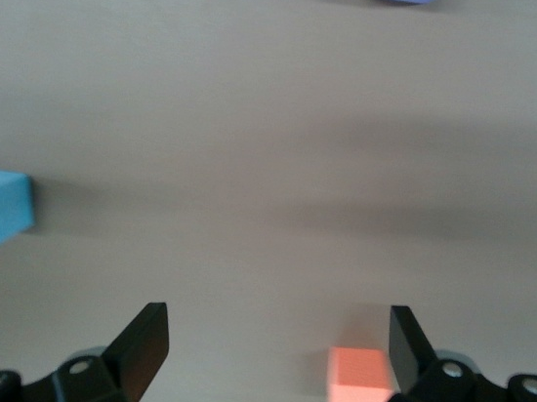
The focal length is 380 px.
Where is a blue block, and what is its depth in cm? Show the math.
Pixel: (13, 208)
Endpoints: (13, 173), (13, 235)
Apparent size = 235 - 173 = 62 px
Actual size ≈ 6.6 cm
Distance from the camera = focal length · actual size / apparent size = 380 · 6.6 / 62 = 40.5 cm
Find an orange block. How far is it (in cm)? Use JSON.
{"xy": [357, 378], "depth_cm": 41.9}
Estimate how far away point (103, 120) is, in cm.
38.3
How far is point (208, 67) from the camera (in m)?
0.363
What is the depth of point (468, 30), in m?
0.345
